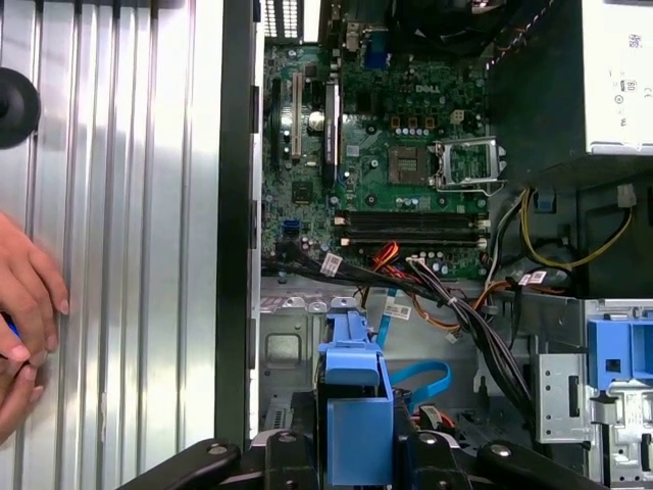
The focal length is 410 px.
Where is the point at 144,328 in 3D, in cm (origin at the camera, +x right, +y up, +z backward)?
(-18.7, -8.2, -41.8)

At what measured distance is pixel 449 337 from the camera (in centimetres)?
43.3

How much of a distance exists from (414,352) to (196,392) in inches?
9.13

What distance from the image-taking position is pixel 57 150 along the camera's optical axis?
420 millimetres

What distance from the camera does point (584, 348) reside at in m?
0.280

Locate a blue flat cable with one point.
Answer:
(437, 387)

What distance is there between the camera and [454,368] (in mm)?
434

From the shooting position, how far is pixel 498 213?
0.437 metres

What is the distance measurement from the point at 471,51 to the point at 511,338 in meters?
0.272

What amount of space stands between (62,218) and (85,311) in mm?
99

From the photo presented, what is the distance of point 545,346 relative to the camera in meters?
0.324

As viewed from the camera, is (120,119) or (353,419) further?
(120,119)

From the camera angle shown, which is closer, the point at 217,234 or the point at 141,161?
the point at 217,234

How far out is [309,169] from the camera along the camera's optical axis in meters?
0.418

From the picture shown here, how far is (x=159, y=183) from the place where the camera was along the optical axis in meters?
0.425

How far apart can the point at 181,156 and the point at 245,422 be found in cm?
28.9

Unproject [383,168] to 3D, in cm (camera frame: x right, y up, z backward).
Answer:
(6.1, 8.4, -42.3)

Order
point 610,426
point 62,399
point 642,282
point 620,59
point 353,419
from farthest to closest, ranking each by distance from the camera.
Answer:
point 62,399 > point 642,282 > point 620,59 > point 610,426 > point 353,419
